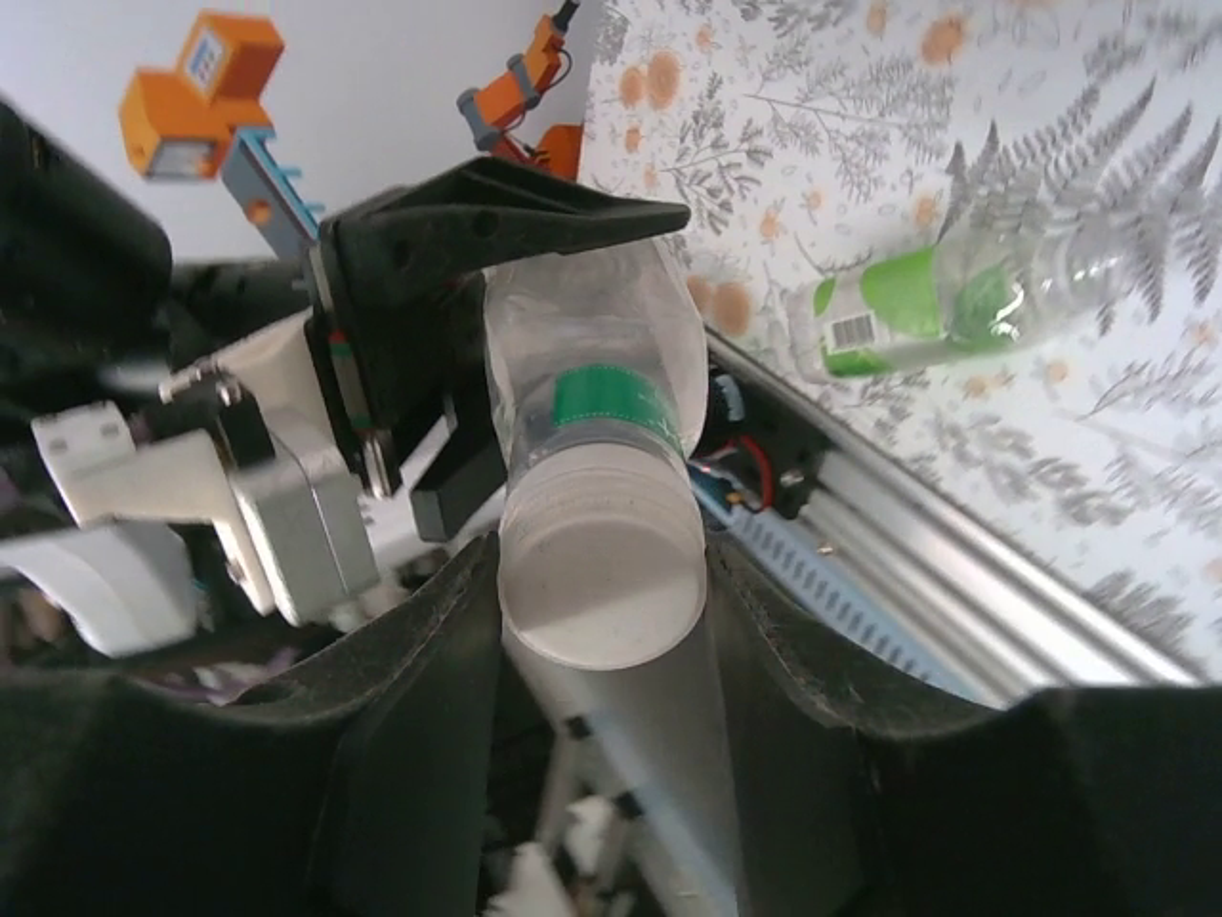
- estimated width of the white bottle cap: 4 cm.
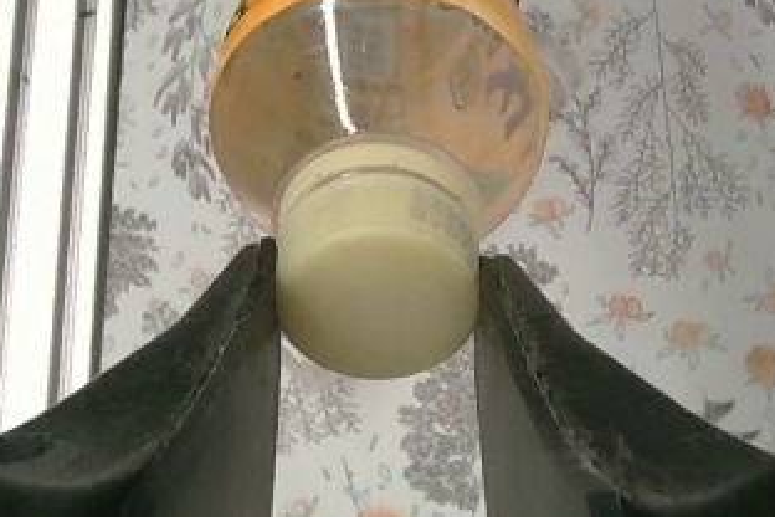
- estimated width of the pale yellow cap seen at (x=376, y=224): 3 cm.
